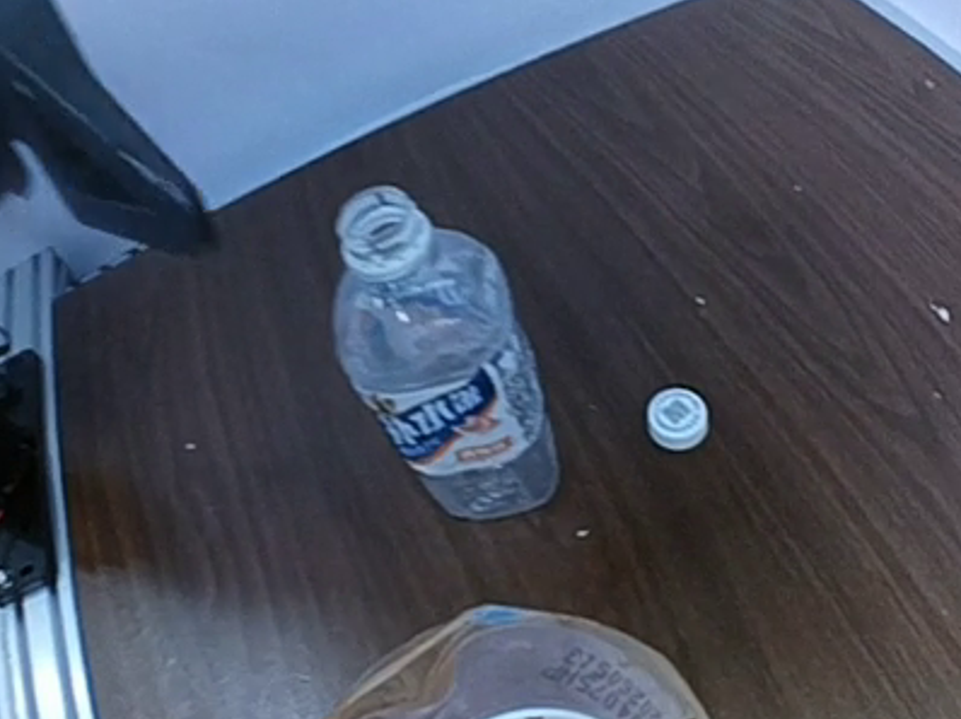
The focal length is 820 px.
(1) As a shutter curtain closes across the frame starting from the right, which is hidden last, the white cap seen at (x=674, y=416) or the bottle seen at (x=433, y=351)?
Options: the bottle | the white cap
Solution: the bottle
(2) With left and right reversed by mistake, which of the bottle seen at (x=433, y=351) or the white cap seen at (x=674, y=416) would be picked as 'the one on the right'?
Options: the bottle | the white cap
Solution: the bottle
